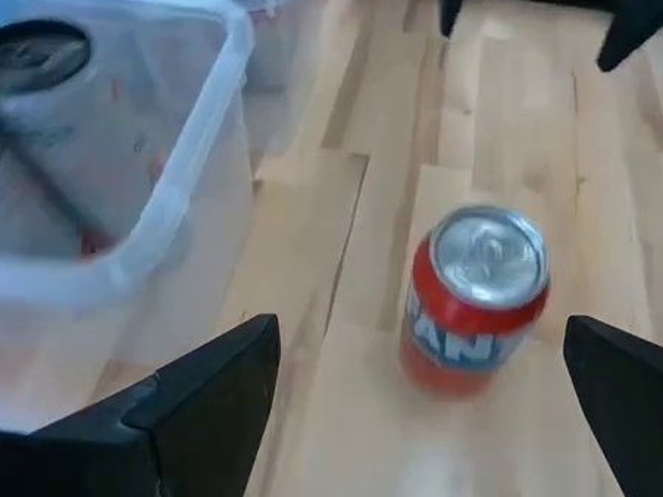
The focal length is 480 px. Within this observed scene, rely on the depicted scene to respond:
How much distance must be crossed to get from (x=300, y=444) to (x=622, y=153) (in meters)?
0.36

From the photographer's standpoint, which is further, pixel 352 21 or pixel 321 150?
pixel 352 21

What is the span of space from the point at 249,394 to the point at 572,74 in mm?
494

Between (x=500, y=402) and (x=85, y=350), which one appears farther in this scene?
(x=85, y=350)

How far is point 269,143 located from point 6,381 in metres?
0.25

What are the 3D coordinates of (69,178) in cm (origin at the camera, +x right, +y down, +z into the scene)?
(-13.4, -3.6, 26.0)

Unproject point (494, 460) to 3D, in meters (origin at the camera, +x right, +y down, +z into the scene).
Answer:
(0.096, 0.125, 0.270)

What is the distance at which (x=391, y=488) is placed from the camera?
10.46 inches

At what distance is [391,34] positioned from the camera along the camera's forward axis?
19.58 inches

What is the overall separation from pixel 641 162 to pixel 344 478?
356 millimetres

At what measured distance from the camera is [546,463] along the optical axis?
0.27 meters

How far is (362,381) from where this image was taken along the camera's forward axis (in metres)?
0.30

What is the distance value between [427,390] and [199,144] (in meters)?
0.20

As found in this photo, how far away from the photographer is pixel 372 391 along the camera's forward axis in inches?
11.68

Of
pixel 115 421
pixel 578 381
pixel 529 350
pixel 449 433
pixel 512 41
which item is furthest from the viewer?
pixel 512 41

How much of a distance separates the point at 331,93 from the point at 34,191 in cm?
26.9

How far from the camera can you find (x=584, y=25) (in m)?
0.50

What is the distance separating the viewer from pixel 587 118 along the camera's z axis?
0.42m

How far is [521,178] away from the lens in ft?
1.26

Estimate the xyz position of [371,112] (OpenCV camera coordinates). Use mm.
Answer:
(37, -124, 434)

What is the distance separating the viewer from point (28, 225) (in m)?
0.26

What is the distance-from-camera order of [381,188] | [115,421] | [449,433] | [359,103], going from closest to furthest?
[115,421] → [449,433] → [381,188] → [359,103]

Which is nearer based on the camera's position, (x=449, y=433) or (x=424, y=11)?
(x=449, y=433)
